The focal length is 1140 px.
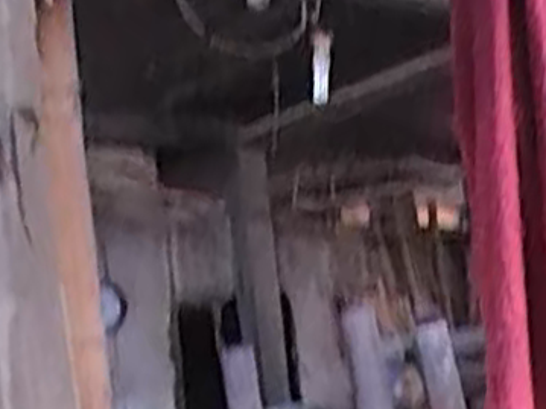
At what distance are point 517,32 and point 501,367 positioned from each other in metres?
0.253

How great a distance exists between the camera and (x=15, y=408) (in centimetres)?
214.0

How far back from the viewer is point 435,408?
2.628 metres

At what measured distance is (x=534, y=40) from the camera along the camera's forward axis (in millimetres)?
865

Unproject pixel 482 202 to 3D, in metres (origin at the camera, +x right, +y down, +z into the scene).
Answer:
(0.166, -0.001, 0.888)

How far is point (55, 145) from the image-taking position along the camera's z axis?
6.729ft

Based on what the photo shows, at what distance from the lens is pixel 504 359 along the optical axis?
830mm

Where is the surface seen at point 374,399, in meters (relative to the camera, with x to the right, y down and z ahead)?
(0.237, 0.455, 2.631)

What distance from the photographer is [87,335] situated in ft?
8.182

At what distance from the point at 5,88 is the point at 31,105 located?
51 millimetres

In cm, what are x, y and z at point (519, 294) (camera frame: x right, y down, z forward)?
(17.7, 6.5, 80.6)

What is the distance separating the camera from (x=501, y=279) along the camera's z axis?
814 mm

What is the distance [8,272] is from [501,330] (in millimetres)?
1377

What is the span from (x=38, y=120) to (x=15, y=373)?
48.0cm

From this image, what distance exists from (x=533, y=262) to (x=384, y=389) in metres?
1.888

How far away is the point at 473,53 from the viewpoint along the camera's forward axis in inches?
35.35

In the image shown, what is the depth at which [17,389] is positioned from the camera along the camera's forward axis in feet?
6.991
